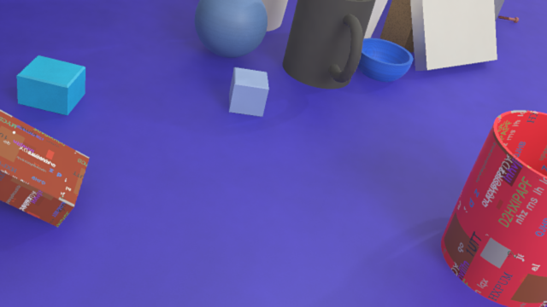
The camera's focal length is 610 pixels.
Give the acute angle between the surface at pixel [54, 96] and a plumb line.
0 degrees

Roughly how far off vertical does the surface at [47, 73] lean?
90 degrees

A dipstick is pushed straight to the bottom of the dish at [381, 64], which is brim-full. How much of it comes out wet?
2.2 centimetres

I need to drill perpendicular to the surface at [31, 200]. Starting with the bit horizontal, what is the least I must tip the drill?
0 degrees

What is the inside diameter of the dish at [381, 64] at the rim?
5.2 centimetres

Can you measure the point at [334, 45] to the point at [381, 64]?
6.6 centimetres

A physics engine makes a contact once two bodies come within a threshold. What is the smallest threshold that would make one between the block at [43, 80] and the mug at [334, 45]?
19.4 centimetres

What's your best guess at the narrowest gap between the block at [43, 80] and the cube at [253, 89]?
11.5 centimetres

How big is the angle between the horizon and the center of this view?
34 degrees

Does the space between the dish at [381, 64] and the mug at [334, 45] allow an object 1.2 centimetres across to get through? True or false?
False

